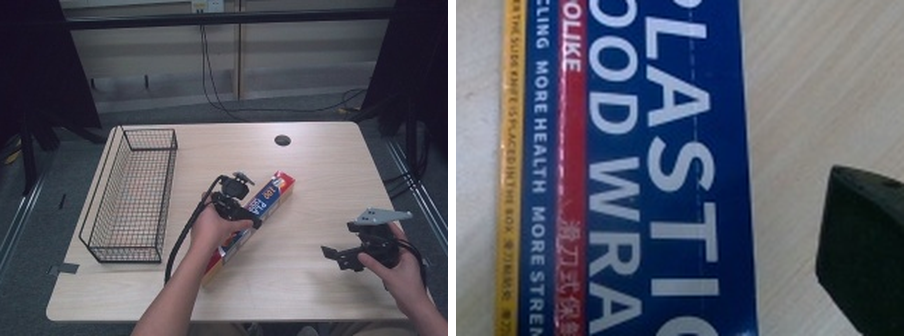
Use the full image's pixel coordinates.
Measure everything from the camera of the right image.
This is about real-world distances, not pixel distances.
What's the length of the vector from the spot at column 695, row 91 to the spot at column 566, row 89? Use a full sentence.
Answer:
The real-world distance between the spot at column 695, row 91 and the spot at column 566, row 89 is approximately 3 centimetres.
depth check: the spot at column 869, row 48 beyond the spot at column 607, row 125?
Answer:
Yes
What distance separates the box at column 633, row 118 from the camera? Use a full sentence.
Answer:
Judging by eye, the box at column 633, row 118 is 10 centimetres from the camera.
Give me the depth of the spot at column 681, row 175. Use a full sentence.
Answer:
The camera sees the spot at column 681, row 175 at a depth of 10 centimetres.
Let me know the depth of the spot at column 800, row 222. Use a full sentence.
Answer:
Along the camera's viewing axis, the spot at column 800, row 222 is 17 centimetres out.
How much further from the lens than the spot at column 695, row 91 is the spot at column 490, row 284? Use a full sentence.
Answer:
How much farther the spot at column 490, row 284 is than the spot at column 695, row 91 from the camera: 3 centimetres.
